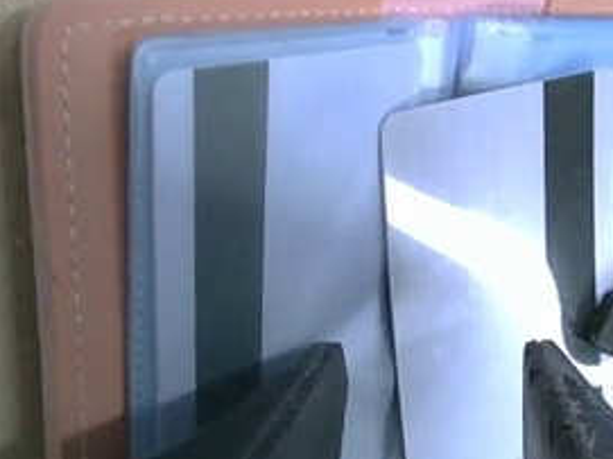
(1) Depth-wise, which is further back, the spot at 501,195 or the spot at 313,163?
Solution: The spot at 501,195 is more distant.
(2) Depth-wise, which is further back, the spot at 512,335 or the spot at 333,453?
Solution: The spot at 512,335 is more distant.
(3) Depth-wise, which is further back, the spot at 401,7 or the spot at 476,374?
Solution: The spot at 476,374 is more distant.
